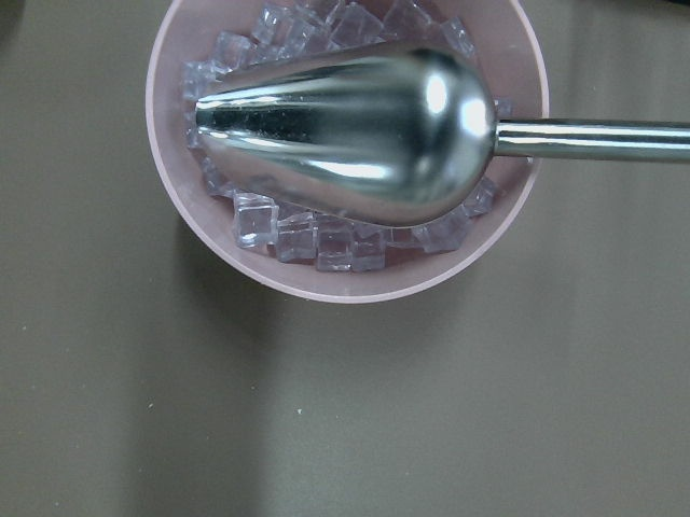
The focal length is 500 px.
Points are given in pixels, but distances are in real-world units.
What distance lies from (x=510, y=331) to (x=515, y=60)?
6.99 inches

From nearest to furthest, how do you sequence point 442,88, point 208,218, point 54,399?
point 442,88 < point 208,218 < point 54,399

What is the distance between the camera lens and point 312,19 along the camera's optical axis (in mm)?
290

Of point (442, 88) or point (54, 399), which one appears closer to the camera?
point (442, 88)

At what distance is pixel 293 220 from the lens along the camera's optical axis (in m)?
0.284

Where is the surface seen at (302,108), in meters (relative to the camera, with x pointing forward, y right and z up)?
(0.238, -0.021, 0.071)

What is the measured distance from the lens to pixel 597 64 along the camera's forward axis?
354 mm

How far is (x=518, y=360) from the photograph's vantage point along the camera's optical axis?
34.6 centimetres

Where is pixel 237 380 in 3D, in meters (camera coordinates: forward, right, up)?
(0.336, -0.073, -0.084)

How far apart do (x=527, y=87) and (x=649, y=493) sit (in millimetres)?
294

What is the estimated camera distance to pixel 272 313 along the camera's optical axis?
0.338 meters

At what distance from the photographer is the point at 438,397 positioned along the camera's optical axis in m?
0.343

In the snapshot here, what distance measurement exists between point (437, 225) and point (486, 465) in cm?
18.1

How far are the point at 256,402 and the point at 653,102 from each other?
350 millimetres

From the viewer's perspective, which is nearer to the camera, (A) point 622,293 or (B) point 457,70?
(B) point 457,70

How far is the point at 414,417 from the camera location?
341mm

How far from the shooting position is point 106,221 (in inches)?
13.19

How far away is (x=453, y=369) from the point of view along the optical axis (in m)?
0.344

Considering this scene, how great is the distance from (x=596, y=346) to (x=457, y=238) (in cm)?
15.4

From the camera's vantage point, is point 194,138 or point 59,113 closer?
point 194,138

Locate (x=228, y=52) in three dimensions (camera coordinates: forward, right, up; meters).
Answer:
(0.280, -0.066, 0.115)

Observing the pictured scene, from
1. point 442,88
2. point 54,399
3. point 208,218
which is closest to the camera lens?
point 442,88

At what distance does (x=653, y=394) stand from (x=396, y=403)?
18.3 centimetres
